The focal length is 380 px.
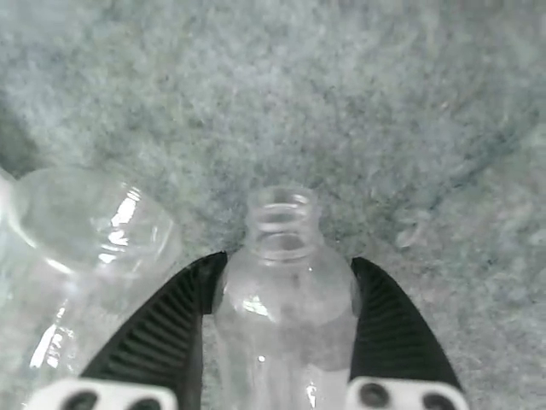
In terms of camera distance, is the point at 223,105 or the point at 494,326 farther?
the point at 494,326

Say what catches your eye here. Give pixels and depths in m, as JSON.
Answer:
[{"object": "uncapped bottle", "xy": [283, 325], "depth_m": 0.113}]

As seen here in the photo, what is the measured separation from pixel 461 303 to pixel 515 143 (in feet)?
0.192

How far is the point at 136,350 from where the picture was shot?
0.087 meters

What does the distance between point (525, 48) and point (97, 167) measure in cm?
13.2

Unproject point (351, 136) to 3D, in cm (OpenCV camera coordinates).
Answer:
(2.2, -2.1, 11.8)

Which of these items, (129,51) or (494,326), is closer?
(129,51)

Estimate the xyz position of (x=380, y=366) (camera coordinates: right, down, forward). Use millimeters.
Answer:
(22, 36, 86)

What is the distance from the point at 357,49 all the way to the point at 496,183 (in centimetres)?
6.2

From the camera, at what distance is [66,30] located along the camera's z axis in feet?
0.348

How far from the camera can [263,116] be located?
4.52 inches

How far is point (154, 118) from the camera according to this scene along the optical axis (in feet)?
0.376

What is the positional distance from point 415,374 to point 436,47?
3.45 inches

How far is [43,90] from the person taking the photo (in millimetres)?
112

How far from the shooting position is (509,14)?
108 mm

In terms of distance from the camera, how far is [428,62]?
112 millimetres

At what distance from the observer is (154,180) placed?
121mm
